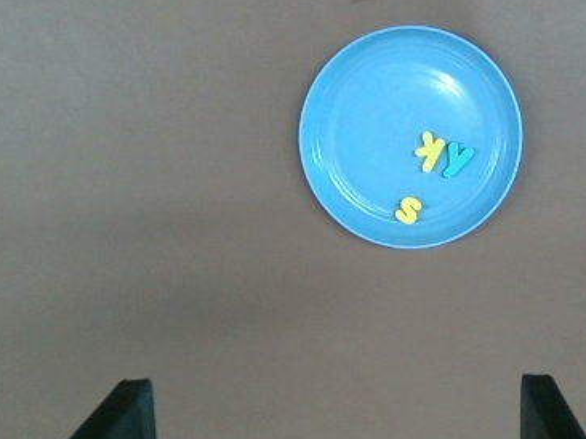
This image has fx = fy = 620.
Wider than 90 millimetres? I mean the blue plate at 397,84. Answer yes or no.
Yes.
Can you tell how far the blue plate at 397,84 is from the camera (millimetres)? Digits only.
561
